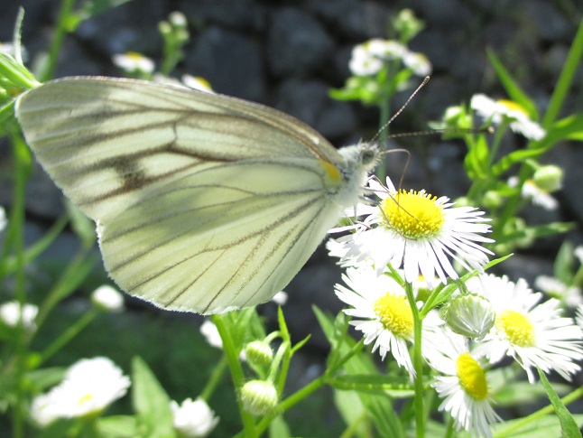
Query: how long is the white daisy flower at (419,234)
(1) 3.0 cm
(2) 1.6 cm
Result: (2)
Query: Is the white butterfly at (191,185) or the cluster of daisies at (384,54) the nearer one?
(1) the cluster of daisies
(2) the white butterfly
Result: (2)
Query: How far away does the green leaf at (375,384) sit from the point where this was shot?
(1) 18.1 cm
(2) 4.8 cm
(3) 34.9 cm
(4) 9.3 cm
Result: (4)
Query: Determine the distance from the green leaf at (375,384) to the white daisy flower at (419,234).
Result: 1.7 cm
